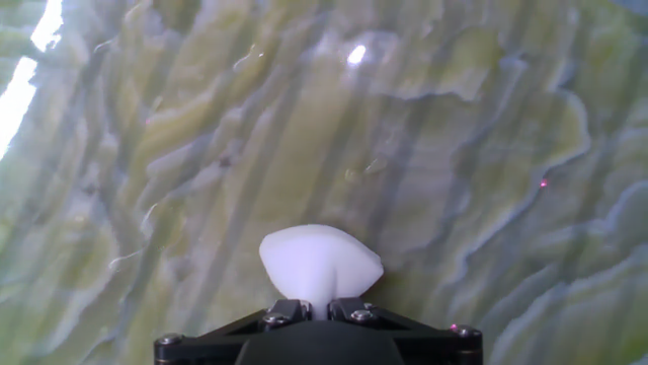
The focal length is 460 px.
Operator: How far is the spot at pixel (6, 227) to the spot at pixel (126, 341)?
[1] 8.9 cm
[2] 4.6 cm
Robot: [1] 8.9 cm
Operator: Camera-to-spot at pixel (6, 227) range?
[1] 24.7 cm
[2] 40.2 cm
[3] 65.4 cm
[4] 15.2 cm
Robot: [1] 24.7 cm
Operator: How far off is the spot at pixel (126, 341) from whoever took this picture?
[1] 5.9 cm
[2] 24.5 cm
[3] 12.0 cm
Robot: [2] 24.5 cm
